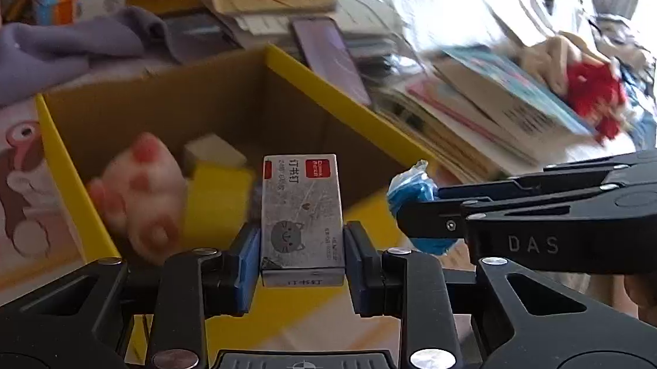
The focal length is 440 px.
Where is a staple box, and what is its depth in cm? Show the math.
Pixel: (302, 218)
Edges: (260, 220), (342, 220)
Apparent size = 342 - 260 = 82 px
Actual size ≈ 2.9 cm
Depth = focal length · actual size / apparent size = 440 · 2.9 / 82 = 15.6 cm
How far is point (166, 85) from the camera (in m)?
0.383
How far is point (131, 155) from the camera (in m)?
0.328
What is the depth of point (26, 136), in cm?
42.7
